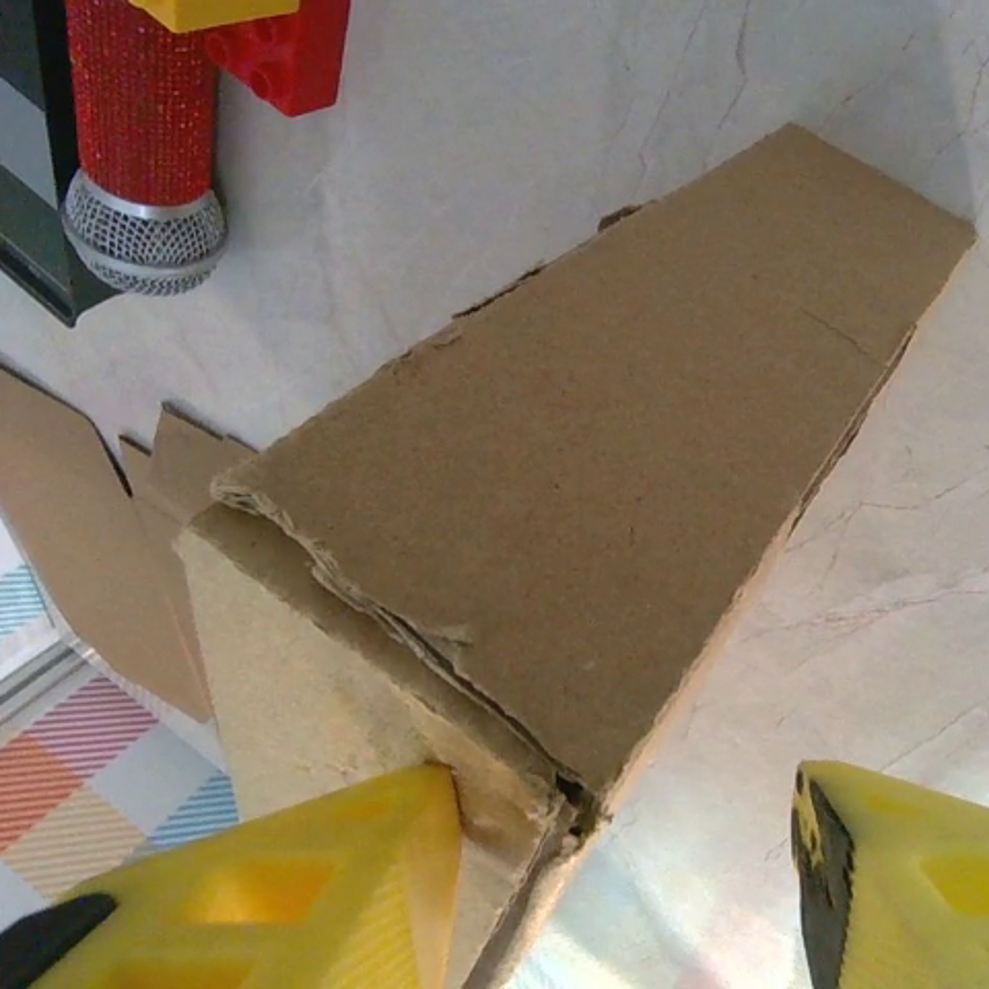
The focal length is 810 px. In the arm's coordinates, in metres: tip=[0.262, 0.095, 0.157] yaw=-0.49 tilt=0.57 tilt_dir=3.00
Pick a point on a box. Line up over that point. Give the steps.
Box: pixel (483, 571)
Going straight down, the gripper lands at: (625, 802)
Offset right in the image: about -0.018 m
Offset up in the image: about 0.027 m
Image right, in the arm's axes = (cos(yaw), sin(yaw)) = (cos(-0.49), sin(-0.49)) = (0.882, -0.471)
Image up, in the arm's axes = (-sin(yaw), cos(yaw)) = (0.471, 0.882)
Move = offset right * image right + offset up * image up = -0.018 * (0.882, -0.471) + 0.027 * (0.471, 0.882) = (-0.003, 0.032) m
New position = tip + move = (0.262, 0.095) + (-0.003, 0.032) = (0.259, 0.127) m
Distance to move = sqrt((-0.003)^2 + 0.032^2) = 0.032 m
Lined up before the move (within 0.02 m)? 0.032 >= 0.02, so no
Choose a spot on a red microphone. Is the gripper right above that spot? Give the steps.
Red microphone: pixel (143, 217)
Going straight down, the gripper lands at: (625, 802)
Offset right in the image: about -0.247 m
Offset up in the image: about 0.001 m
Image right, in the arm's axes = (cos(yaw), sin(yaw)) = (cos(-0.49), sin(-0.49)) = (0.882, -0.471)
Image up, in the arm's axes = (-sin(yaw), cos(yaw)) = (0.471, 0.882)
Move = offset right * image right + offset up * image up = -0.247 * (0.882, -0.471) + 0.001 * (0.471, 0.882) = (-0.217, 0.117) m
New position = tip + move = (0.262, 0.095) + (-0.217, 0.117) = (0.045, 0.212) m
Distance to move = sqrt((-0.217)^2 + 0.117^2) = 0.247 m
Lined up (within 0.02 m)? 0.247 >= 0.02, so no
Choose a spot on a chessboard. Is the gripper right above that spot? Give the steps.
Chessboard: pixel (19, 128)
Going straight down, the gripper lands at: (625, 802)
Offset right in the image: about -0.296 m
Offset up in the image: about 0.024 m
Image right, in the arm's axes = (cos(yaw), sin(yaw)) = (cos(-0.49), sin(-0.49)) = (0.882, -0.471)
Image up, in the arm's axes = (-sin(yaw), cos(yaw)) = (0.471, 0.882)
Move = offset right * image right + offset up * image up = -0.296 * (0.882, -0.471) + 0.024 * (0.471, 0.882) = (-0.250, 0.161) m
New position = tip + move = (0.262, 0.095) + (-0.250, 0.161) = (0.012, 0.256) m
Distance to move = sqrt((-0.250)^2 + 0.161^2) = 0.297 m
Lined up (within 0.02 m)? 0.297 >= 0.02, so no
